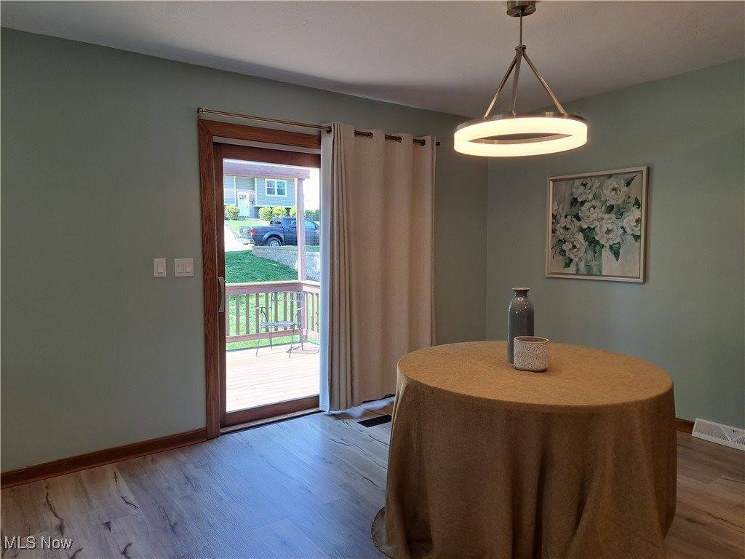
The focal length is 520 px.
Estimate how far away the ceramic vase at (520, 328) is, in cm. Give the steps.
Edges: (513, 287), (513, 362)
True size ≈ 36.2 cm
Size in pixels = 362 − 287 = 75 px
Depth = focal length × true size / size in pixels = 520 × 36.2 / 75 = 251.0 cm
